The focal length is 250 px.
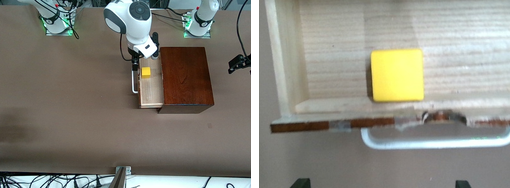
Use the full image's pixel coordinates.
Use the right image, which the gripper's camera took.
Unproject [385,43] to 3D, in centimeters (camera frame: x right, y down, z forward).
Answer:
(0.2, -5.7, 28.1)

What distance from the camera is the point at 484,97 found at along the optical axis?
250 millimetres

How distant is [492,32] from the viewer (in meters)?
0.27

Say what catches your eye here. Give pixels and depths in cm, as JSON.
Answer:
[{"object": "white handle", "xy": [438, 142], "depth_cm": 26.3}]

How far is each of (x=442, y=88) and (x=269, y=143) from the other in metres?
0.33

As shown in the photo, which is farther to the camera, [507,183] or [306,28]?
[507,183]

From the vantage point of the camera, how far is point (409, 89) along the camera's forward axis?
0.772 ft

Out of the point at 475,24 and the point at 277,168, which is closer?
the point at 475,24

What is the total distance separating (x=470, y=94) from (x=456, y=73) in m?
0.03

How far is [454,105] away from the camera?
242 mm

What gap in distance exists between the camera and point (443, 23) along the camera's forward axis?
270mm

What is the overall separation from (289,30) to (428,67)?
153 millimetres

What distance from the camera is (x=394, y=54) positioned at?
233 millimetres

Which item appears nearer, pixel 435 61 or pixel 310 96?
pixel 435 61

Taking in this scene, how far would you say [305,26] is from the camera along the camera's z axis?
0.29 meters

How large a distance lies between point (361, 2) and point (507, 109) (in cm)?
19.2

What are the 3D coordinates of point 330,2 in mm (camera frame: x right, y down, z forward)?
(-60, -103, 281)

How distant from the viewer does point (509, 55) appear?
0.874ft
